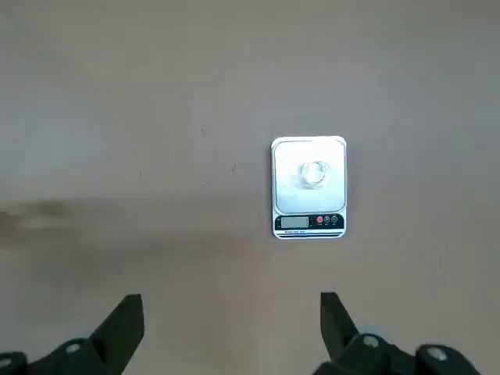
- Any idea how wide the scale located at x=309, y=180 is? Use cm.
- roughly 14.3 centimeters
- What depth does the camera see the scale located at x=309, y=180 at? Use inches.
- Looks like 23.0 inches.
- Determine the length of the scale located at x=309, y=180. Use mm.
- around 201 millimeters
